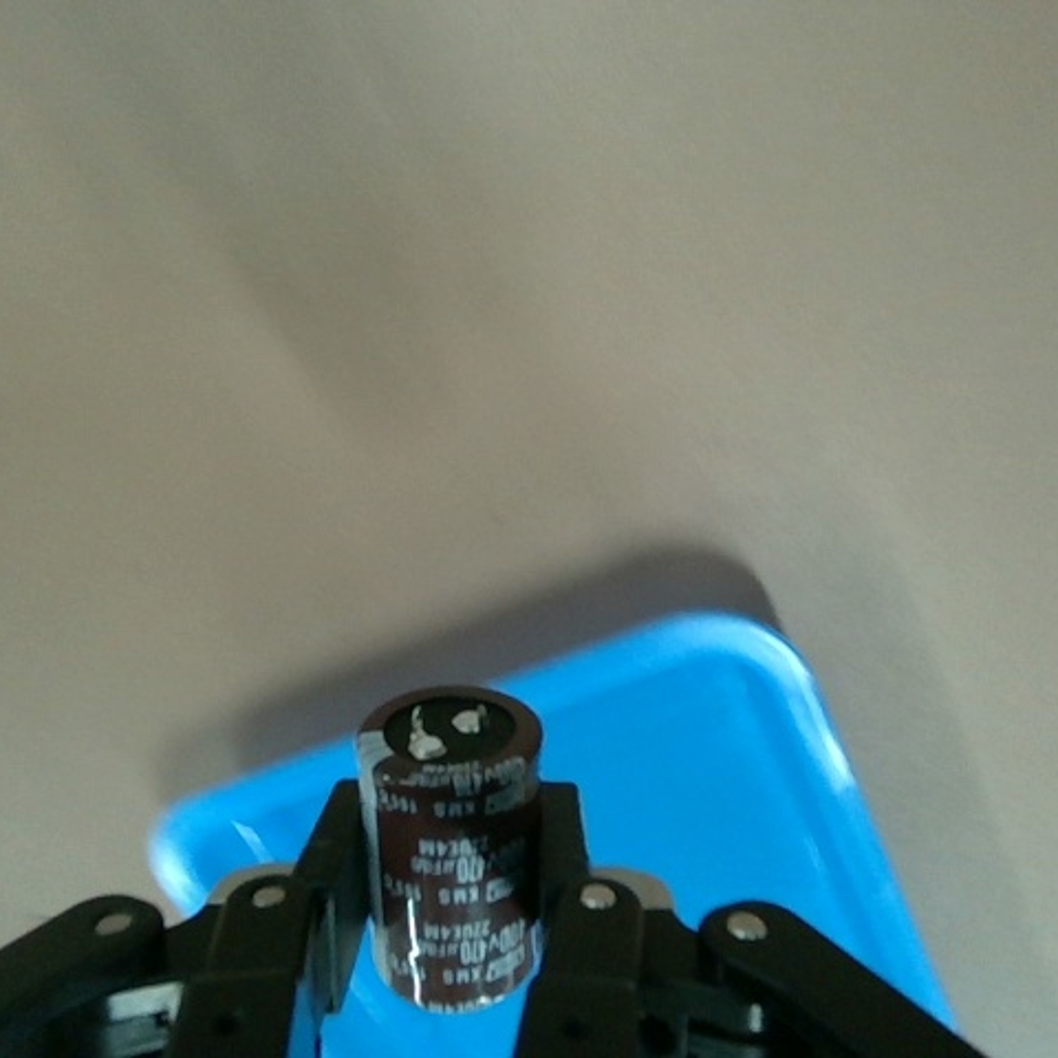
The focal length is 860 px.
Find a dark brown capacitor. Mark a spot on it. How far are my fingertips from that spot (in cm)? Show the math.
Where the fingertips would meet: at (453, 861), depth: about 16.4 cm
Dark brown capacitor: at (448, 849), depth: about 12.8 cm
Ahead = object depth - fingertip depth = 12.8 - 16.4 = -3.6 cm
Right of the fingertips: about 0.1 cm
Down from the fingertips: about -1.6 cm
Straight-line distance = sqrt(ahead^2 + right^2 + down^2) = sqrt((-3.6)^2 + 0.1^2 + (-1.6)^2) = 3.9 cm
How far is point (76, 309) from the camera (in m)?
0.29
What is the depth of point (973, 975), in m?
0.36
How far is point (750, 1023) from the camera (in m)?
0.10
